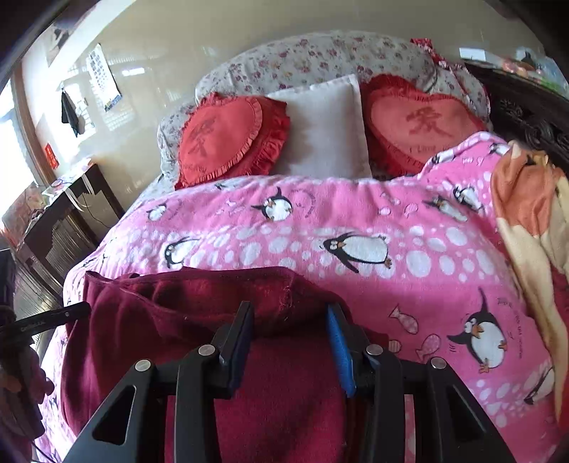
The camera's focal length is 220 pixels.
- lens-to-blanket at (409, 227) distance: 17.1 centimetres
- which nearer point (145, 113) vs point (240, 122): point (240, 122)
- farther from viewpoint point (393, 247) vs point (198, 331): point (393, 247)
